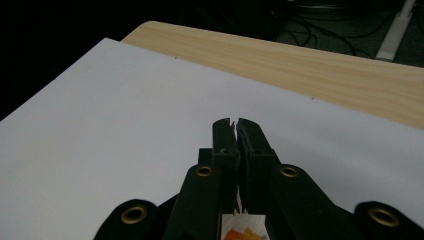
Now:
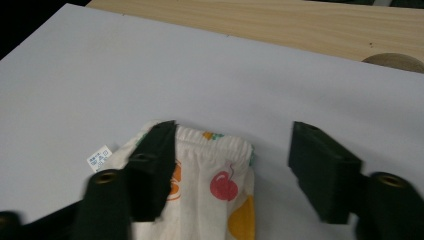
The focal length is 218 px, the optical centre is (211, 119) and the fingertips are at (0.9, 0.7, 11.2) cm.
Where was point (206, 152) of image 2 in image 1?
out of view
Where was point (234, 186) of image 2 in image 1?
out of view
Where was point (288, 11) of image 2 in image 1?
[366, 72]
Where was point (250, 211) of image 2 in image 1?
out of view
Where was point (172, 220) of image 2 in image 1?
out of view
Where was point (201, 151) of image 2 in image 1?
out of view
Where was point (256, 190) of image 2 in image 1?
out of view
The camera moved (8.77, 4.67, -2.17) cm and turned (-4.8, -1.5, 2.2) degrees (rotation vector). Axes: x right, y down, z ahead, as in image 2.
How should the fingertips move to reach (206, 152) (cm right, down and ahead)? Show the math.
Same point in image 1: out of view, so can't triangulate
Depth by eye ≈ 12.7 cm
Right of the camera = (x - centre x) × depth / focal length = (206 - 211) × 12.7 / 218 = -0.3 cm
Down from the camera = (y - centre y) × depth / focal length = (152 - 119) × 12.7 / 218 = 1.9 cm
From the fingertips = (right, down, depth) - fingertips = (-0.3, 1.9, 12.7) - (0.9, 0.7, 11.2) = (-1.2, 1.2, 1.5) cm
Is that point where the fingertips would close? maybe
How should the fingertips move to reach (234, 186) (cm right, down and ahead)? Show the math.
Same point in image 1: out of view, so can't triangulate
Depth by eye ≈ 11.7 cm
Right of the camera = (x - centre x) × depth / focal length = (234 - 211) × 11.7 / 218 = 1.2 cm
Down from the camera = (y - centre y) × depth / focal length = (186 - 119) × 11.7 / 218 = 3.6 cm
From the fingertips = (right, down, depth) - fingertips = (1.2, 3.6, 11.7) - (0.9, 0.7, 11.2) = (0.3, 2.9, 0.5) cm
Is that point where the fingertips would close? no
